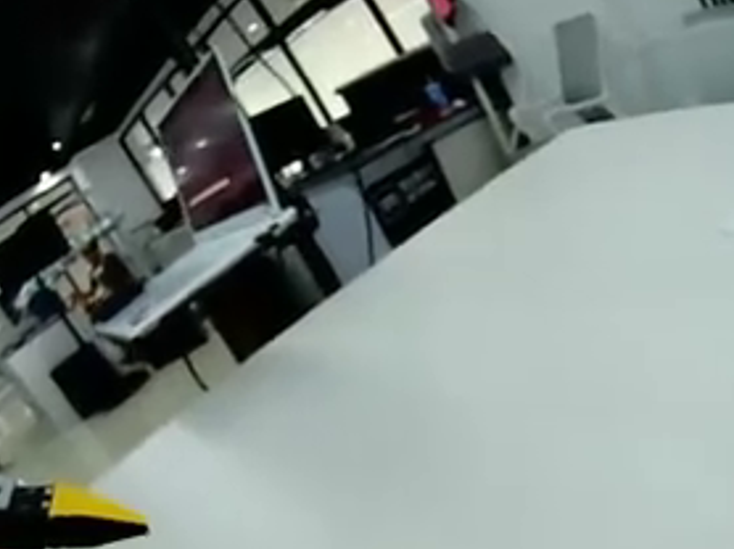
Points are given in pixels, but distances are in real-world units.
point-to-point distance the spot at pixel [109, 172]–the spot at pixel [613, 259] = 5.47 m
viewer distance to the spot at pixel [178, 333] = 3.62 m
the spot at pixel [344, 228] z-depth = 2.23 m
